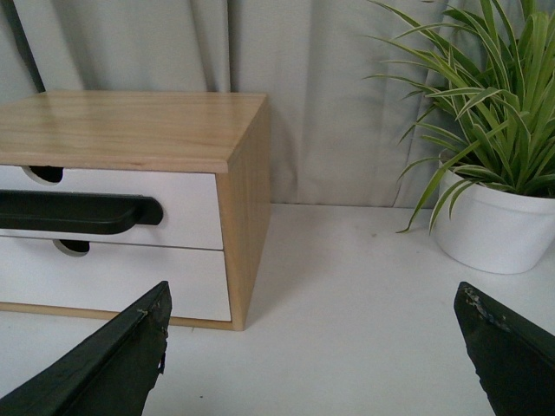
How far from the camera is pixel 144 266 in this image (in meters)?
0.349

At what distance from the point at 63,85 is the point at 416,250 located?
599 mm

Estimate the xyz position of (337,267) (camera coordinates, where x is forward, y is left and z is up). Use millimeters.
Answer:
(491, -85, -79)

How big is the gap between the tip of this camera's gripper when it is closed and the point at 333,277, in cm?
38.4

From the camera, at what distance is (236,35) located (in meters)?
0.481

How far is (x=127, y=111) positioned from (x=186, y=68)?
0.124 metres

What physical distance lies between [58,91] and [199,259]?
403 millimetres

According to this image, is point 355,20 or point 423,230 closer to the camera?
point 355,20

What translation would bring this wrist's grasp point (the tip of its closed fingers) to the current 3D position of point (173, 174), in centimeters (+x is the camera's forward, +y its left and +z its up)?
(19.0, 9.6, 5.4)

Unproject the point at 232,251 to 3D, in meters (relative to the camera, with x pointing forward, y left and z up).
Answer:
(0.329, 0.043, -0.038)

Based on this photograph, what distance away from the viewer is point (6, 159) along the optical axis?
0.996 feet

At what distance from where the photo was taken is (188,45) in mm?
483

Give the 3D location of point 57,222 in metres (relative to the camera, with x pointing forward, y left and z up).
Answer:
(0.290, 0.186, -0.009)

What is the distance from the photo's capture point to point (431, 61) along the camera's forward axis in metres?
0.406

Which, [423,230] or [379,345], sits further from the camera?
[423,230]

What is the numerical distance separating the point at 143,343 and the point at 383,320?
14.74 inches

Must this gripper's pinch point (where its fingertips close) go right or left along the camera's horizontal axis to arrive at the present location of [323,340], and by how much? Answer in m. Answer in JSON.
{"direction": "right", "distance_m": 0.043}

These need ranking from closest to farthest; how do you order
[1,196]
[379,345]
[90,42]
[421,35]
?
[1,196] → [379,345] → [421,35] → [90,42]

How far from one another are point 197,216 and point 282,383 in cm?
18.5

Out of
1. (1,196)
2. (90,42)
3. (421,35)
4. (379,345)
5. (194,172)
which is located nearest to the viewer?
(194,172)

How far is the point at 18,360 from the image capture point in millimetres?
363

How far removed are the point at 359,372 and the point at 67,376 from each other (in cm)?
33.7

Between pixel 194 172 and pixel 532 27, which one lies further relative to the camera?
pixel 532 27

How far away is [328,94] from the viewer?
1.708 ft

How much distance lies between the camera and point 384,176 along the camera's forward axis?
0.587 m

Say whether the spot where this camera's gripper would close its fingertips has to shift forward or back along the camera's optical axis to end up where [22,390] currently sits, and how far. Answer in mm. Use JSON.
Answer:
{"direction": "back", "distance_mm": 39}

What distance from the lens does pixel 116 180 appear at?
0.300 meters
